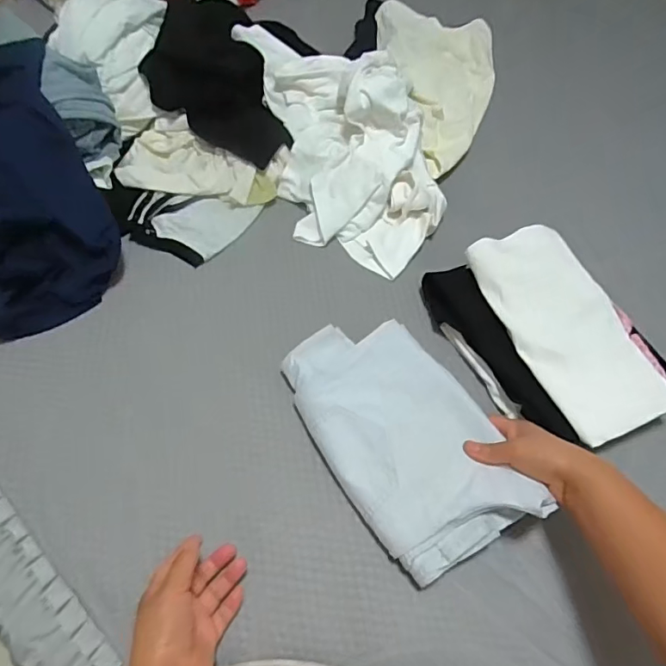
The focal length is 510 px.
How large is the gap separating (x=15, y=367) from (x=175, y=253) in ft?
0.79

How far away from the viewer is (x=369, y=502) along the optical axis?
0.52 m

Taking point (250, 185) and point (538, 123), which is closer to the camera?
point (250, 185)

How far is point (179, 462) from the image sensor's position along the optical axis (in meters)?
0.56

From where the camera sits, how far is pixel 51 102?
646 millimetres

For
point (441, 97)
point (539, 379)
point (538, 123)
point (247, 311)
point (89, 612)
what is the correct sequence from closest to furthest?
point (89, 612), point (539, 379), point (247, 311), point (441, 97), point (538, 123)

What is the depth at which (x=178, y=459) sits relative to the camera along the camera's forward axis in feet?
1.85

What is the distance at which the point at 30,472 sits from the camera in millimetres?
531

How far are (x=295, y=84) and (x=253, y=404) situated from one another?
501 mm

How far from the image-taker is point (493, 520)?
497mm

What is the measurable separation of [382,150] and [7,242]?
19.78 inches

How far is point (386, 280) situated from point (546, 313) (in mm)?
210

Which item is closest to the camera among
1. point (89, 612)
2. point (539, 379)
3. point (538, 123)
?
point (89, 612)

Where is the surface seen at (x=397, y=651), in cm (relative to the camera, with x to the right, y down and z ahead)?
(6.1, 30.4, 48.6)

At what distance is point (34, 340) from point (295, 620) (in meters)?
0.44

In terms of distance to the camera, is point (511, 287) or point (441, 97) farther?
point (441, 97)

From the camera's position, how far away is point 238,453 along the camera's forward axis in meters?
0.57

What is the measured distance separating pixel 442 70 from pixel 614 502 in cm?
79.4

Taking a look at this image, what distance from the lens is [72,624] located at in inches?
18.41

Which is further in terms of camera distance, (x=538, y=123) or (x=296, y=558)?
(x=538, y=123)

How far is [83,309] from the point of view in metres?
0.64

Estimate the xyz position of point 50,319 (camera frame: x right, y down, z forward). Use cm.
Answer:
(-34.8, -1.6, 62.7)

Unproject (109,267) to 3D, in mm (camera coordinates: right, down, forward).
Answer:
(-287, -85, 655)
